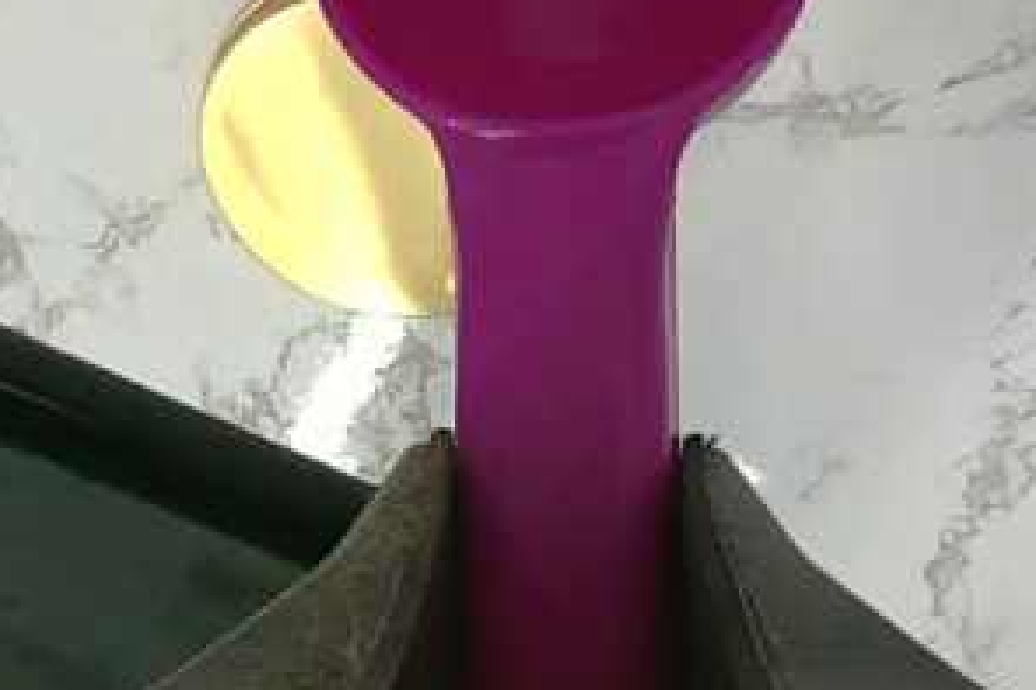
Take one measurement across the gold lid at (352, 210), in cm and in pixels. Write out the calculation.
True size: about 7.7 cm
Endpoints: (223, 46), (433, 313)
Apparent size = sqrt((433 - 223)^2 + (313 - 46)^2) = 340 px
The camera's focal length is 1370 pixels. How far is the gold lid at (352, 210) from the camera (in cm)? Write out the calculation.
Depth = focal length * true size / apparent size = 1370 * 7.7 / 340 = 31.0 cm
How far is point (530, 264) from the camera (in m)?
0.116
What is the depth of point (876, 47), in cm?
29.1
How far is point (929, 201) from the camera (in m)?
0.312
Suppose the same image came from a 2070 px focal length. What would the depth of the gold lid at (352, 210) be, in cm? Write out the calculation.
Depth = focal length * true size / apparent size = 2070 * 7.7 / 340 = 46.9 cm
